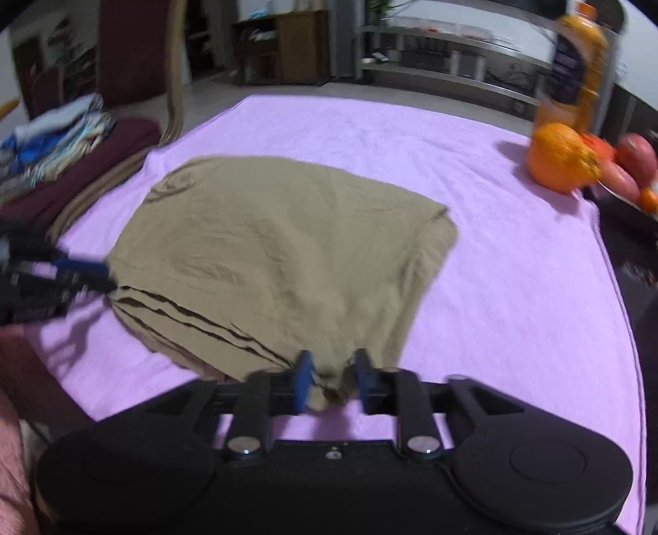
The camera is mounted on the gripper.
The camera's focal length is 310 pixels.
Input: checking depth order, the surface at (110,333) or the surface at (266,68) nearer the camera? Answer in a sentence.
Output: It's the surface at (110,333).
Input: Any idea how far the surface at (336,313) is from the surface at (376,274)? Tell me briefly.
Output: About 1.8 in, straight-line.
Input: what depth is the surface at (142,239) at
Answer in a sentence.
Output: That's 9.7 in.
